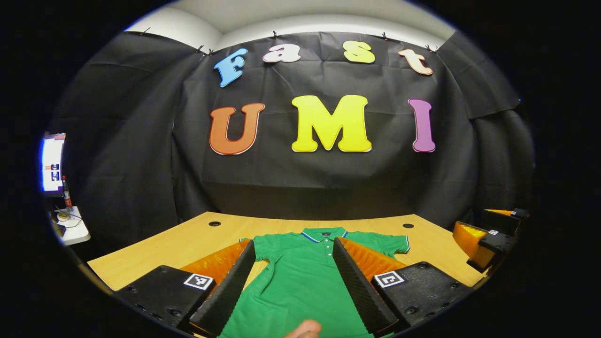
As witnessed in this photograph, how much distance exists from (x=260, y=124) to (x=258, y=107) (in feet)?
0.348

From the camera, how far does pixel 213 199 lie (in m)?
0.652

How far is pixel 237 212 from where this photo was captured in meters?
0.645

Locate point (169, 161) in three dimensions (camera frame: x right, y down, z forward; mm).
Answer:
(-738, -61, 621)

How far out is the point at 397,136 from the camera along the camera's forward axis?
0.557 m

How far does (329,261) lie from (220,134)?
741 millimetres

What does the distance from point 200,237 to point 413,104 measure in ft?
3.589

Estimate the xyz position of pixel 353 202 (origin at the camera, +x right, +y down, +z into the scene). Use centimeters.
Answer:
(23.2, 14.9, 59.8)

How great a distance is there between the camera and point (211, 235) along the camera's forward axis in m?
0.427

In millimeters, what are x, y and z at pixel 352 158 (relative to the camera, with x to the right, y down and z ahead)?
(220, -57, 589)

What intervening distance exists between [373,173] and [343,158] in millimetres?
147

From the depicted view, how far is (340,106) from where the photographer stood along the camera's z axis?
591 mm

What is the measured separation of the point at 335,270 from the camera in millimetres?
292

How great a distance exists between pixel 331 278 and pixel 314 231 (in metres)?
0.236

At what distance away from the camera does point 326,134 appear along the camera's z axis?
1.970 ft

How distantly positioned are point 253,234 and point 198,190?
0.436 m

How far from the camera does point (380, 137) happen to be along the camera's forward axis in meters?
0.573

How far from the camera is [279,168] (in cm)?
62.0
